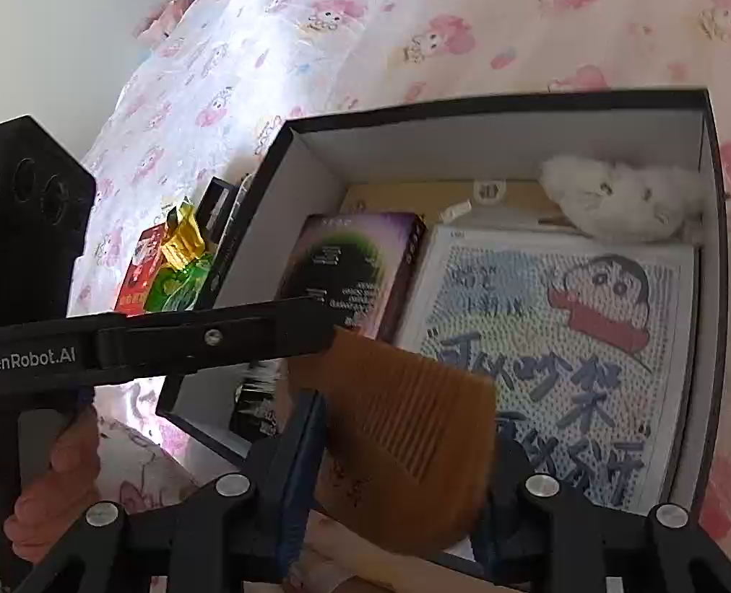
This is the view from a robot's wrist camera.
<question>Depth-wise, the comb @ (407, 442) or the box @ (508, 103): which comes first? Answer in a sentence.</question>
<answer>Between the comb @ (407, 442) and the box @ (508, 103), the lens is nearest to the comb.</answer>
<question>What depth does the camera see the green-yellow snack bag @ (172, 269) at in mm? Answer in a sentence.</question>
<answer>The camera sees the green-yellow snack bag @ (172, 269) at a depth of 511mm.</answer>
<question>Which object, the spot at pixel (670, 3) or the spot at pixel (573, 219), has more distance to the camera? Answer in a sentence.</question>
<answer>Between the spot at pixel (670, 3) and the spot at pixel (573, 219), the more distant from the lens is the spot at pixel (670, 3).</answer>
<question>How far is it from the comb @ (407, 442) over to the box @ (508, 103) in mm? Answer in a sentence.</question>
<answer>Between the comb @ (407, 442) and the box @ (508, 103), the distance is 209mm.</answer>
